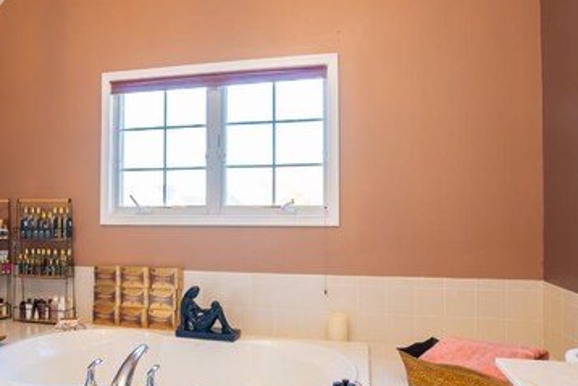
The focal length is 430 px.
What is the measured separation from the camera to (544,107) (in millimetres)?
2330

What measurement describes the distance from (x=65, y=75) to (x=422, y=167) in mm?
2280

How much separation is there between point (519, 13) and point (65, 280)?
9.86 feet

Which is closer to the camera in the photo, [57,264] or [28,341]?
[28,341]

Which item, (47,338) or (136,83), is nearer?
(47,338)

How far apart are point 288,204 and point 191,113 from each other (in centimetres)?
85

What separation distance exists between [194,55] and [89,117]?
31.2 inches

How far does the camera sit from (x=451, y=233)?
2.39 metres

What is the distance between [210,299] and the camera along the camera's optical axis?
8.27 ft

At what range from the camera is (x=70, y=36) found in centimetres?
273

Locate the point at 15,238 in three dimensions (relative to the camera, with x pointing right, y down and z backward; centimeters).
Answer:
(-184, 30, -271)

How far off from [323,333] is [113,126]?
1817 millimetres

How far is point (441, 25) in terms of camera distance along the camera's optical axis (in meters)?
2.43

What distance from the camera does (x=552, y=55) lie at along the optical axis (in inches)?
87.8

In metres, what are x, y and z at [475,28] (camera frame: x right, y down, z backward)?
(0.95, -0.85, -2.42)

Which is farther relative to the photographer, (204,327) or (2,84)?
(2,84)

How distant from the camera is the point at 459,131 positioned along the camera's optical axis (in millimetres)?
2402

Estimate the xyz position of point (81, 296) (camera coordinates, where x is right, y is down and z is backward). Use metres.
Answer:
(-1.34, 0.66, -2.63)

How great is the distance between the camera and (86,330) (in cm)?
237

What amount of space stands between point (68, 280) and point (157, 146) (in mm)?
1042

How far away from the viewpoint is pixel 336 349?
218 cm
